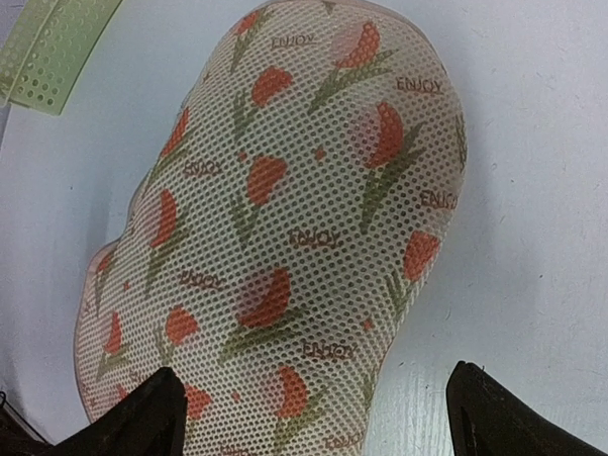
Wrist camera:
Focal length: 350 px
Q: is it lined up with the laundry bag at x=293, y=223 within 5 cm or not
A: yes
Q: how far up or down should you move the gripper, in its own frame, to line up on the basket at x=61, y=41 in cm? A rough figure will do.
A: 14 up
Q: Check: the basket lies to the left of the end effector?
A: yes
